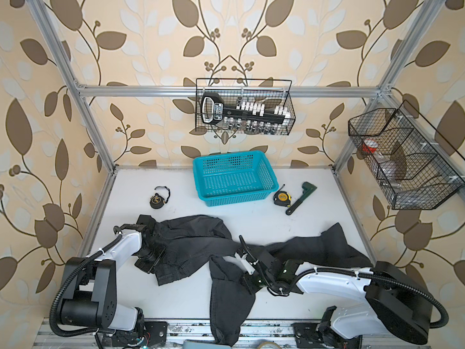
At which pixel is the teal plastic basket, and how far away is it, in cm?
(235, 178), 119.2 cm
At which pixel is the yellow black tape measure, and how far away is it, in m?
(282, 198), 1.069 m
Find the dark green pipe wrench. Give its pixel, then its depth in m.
(308, 188), 1.125 m
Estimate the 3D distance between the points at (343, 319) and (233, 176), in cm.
75.4
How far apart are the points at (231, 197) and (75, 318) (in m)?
0.706
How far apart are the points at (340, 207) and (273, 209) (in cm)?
30.5
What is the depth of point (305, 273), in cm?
57.9
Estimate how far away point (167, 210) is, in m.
1.092
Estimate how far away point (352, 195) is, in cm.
117.0
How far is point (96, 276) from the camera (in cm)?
44.9
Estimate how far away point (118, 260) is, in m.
0.530
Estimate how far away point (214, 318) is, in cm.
77.8
